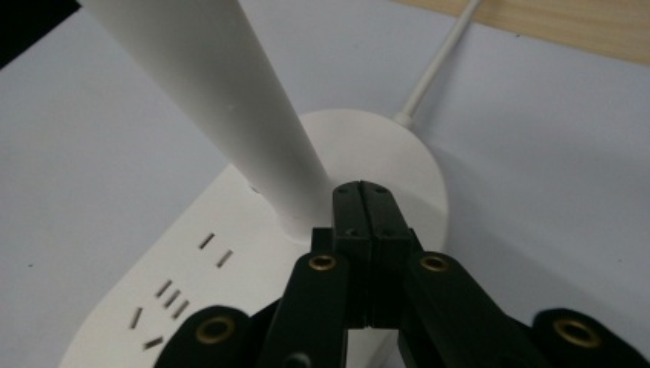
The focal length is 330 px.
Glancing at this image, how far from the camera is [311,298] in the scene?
60 millimetres

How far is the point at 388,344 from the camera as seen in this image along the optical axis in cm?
9.1

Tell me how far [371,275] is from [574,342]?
3.7cm

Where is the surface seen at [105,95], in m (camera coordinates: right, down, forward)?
(-0.174, -0.071, 0.263)

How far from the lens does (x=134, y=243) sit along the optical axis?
18.5 cm

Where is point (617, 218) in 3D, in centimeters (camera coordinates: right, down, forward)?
(11.2, 1.3, 12.6)

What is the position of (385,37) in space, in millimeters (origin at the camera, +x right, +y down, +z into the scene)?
(38, -91, 205)

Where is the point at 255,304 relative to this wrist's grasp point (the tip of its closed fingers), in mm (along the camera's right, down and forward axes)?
(-33, 34, 4)

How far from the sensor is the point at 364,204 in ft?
0.29

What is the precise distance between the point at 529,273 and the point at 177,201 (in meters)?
0.18

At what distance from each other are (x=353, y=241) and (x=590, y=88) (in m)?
0.15

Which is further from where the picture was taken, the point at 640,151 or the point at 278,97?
the point at 640,151

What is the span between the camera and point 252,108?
7.1cm

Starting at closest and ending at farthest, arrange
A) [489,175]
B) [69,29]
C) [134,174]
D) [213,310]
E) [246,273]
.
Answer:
[213,310], [246,273], [489,175], [134,174], [69,29]

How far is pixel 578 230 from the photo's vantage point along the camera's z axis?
0.418 ft

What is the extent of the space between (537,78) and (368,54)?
9.2 cm

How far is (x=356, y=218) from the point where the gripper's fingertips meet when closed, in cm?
3.0

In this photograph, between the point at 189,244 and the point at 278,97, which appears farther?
the point at 189,244

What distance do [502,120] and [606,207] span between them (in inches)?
2.19

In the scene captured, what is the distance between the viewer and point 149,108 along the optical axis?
240 mm

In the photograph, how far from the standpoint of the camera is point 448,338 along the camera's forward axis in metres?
0.05

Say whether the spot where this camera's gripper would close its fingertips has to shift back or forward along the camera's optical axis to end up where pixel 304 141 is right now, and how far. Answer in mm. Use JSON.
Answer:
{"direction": "back", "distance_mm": 20}

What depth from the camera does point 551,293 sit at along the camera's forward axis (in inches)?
4.74

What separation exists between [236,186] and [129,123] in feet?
0.48

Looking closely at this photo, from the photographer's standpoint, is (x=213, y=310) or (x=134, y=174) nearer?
(x=213, y=310)

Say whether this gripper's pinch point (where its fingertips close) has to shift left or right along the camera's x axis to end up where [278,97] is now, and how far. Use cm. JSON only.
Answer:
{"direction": "left", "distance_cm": 1.9}

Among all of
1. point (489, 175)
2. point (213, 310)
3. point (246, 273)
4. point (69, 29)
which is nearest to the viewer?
point (213, 310)
